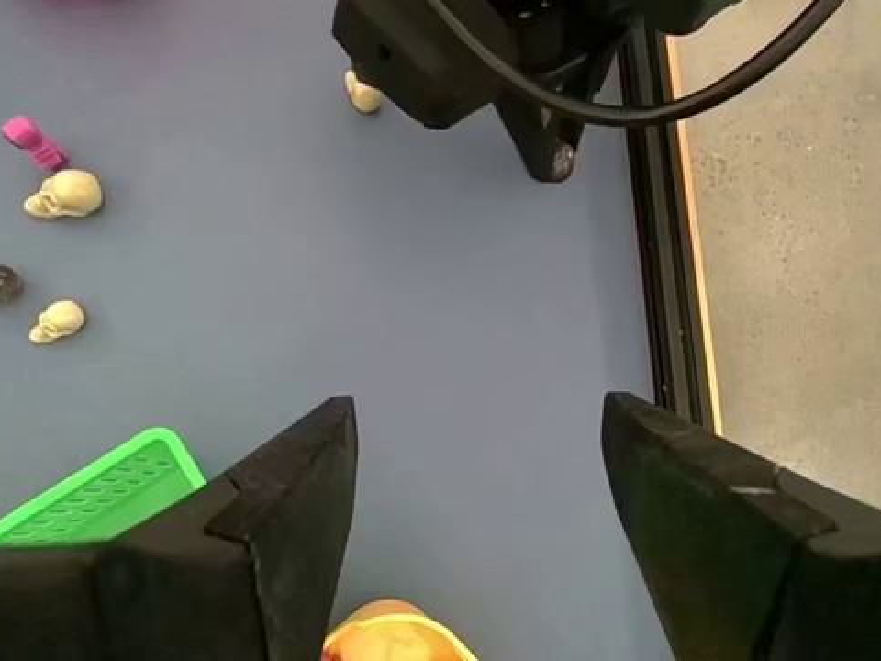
**Question:** Side of the green tray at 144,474 with respect to the end effector: left or right?
**Answer:** left

**Question:** Side of the cream skull at 66,195 with respect to the end effector: left or right?
**Answer:** left

**Question:** Side of the pink trinket with respect to the end effector: left or right?
**Answer:** left

**Question:** Teleop check — nudging the hand 20 centimeters forward, would it still be short of the green tray? Yes or no?
**Answer:** no

